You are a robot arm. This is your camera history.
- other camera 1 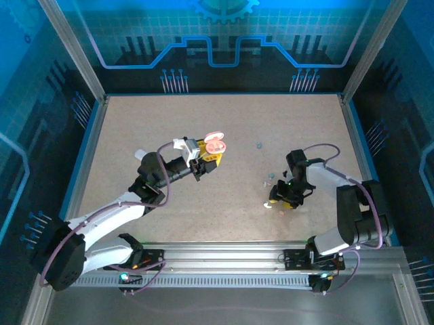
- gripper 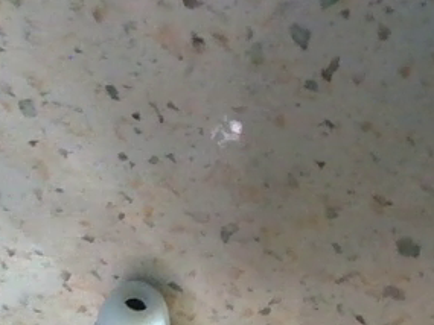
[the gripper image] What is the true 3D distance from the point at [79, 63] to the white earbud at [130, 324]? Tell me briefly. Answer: Just about 4.7 centimetres.
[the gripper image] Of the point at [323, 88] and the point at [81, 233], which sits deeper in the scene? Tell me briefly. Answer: It's the point at [81, 233].
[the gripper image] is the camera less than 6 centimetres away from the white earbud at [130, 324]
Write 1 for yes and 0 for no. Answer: 0
